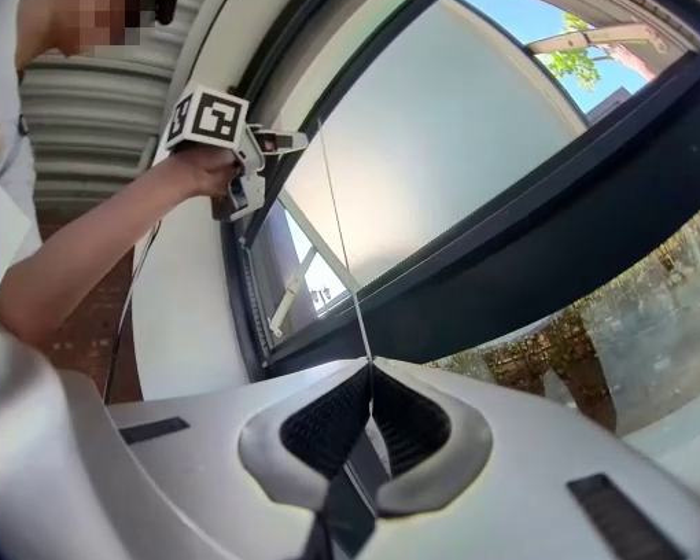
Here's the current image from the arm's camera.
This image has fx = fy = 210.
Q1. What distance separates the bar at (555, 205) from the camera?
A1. 9.4 cm

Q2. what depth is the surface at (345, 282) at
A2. 70.5 cm

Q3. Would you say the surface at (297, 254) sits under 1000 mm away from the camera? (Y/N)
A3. Y

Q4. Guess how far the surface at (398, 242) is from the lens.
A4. 58.8 cm

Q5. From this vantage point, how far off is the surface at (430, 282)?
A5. 17.3 cm

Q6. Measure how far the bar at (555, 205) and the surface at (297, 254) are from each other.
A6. 66.8 cm

